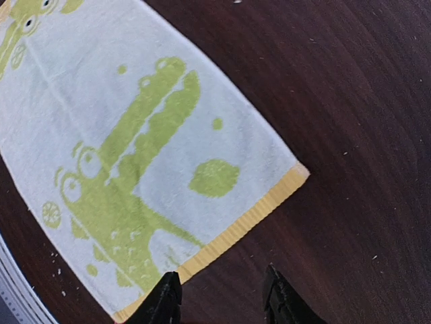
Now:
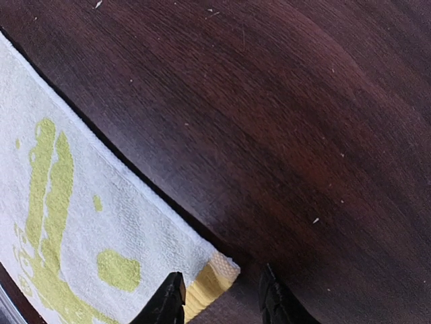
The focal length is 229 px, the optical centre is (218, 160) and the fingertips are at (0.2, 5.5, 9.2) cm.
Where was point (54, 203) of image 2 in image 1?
[162, 122]
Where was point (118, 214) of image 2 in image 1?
[238, 132]
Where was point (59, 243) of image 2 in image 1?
[152, 157]
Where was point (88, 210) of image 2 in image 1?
[205, 129]
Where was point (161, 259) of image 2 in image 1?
[259, 166]
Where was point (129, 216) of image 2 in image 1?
[245, 134]
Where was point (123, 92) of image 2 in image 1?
[255, 62]
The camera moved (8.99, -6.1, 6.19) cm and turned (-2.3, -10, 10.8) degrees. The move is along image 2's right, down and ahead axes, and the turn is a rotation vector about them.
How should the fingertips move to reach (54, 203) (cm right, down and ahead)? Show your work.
Match in image 1: (162, 122)
Lens distortion: too large to triangulate
Depth ≈ 12.3 cm
Right of the camera ≈ -10.9 cm
Down from the camera ≈ 2.8 cm
Offset = (right, down, depth) - fingertips = (-10.9, 2.8, 12.3) - (0.2, 5.5, 9.2) = (-11.1, -2.7, 3.1) cm
Would closing now pinch that exact spot? no
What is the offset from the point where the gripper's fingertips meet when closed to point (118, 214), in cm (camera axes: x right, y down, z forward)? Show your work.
Match in image 1: (238, 132)
Lens distortion: large, but it mostly cancels out here
Corrected for the turn = (238, 132) rotated by (2.3, 10, -10.8) degrees = (273, 114)
Parallax in x = 273 - 118 = 155 px
Pixels from centre = 273 - 218 = 55 px
Depth = (focal length * move right - pixels from centre * move ahead) / parallax = (229 * 8.99 - 55 * 6.19) / 155 = (2058.71 - 340.45) / 155 = 1718.26 / 155 = 11.1 cm
Right of the camera ≈ -5.3 cm
Down from the camera ≈ 2.8 cm
Offset = (right, down, depth) - fingertips = (-5.3, 2.8, 11.1) - (0.2, 5.5, 9.2) = (-5.5, -2.7, 1.9) cm
Would closing now pinch that exact spot? no
